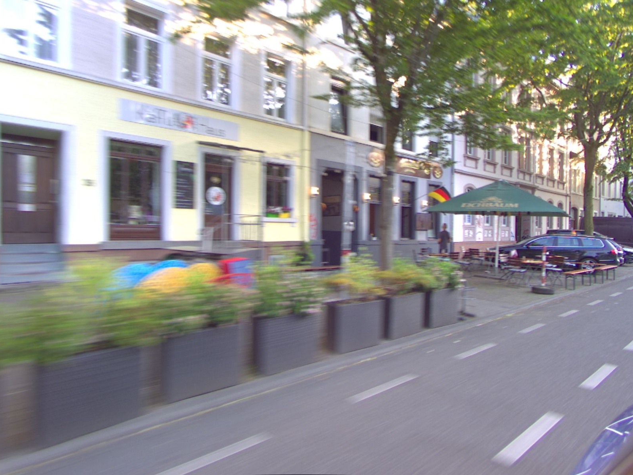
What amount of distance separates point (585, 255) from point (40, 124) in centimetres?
1827

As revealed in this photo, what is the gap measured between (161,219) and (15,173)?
10.7 feet

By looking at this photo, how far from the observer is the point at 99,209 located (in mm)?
8940

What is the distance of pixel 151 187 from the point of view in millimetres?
10440

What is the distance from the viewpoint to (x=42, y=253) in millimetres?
8589

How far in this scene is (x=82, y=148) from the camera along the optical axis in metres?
8.67

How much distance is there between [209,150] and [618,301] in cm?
1063

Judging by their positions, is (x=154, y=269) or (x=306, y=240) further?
(x=306, y=240)

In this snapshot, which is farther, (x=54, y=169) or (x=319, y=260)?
(x=319, y=260)

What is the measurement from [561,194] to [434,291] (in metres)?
28.9

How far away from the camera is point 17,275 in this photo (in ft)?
25.7

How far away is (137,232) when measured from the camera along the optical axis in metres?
9.65

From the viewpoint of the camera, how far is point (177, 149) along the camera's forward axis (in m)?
10.2

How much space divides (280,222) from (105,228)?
5.17 metres

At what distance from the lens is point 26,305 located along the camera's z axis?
6.38 meters

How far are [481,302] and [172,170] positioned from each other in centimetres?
807

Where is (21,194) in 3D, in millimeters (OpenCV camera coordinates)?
(-6754, -947, 8759)

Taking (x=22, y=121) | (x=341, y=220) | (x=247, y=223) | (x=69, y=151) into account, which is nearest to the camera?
(x=22, y=121)

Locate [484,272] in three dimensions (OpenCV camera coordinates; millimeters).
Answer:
(5791, 1170, 13852)

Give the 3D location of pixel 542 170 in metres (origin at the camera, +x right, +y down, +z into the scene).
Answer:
(15.74, -4.47, 27.88)

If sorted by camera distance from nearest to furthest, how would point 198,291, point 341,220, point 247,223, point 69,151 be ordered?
point 198,291 < point 69,151 < point 247,223 < point 341,220

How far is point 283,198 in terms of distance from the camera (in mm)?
13172

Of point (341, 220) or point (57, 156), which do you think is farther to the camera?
point (341, 220)
